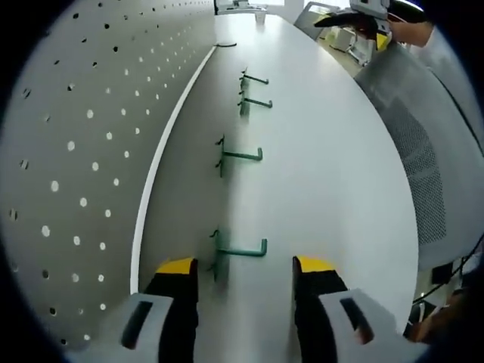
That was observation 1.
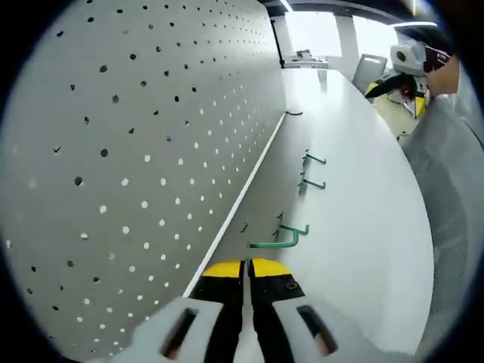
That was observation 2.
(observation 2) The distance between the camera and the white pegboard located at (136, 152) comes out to 95 millimetres.
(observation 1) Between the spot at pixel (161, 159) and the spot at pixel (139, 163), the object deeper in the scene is the spot at pixel (161, 159).
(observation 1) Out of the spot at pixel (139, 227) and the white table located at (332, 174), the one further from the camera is the white table located at (332, 174).
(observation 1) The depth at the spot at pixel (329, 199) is 143 millimetres.
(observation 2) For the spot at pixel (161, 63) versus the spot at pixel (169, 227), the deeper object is the spot at pixel (169, 227).
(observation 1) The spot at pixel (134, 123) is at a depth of 111 millimetres.
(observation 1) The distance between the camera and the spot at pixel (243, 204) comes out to 142 millimetres.
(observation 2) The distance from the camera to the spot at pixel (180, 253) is 151 millimetres.
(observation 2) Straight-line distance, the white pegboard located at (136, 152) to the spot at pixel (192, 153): 62 millimetres.
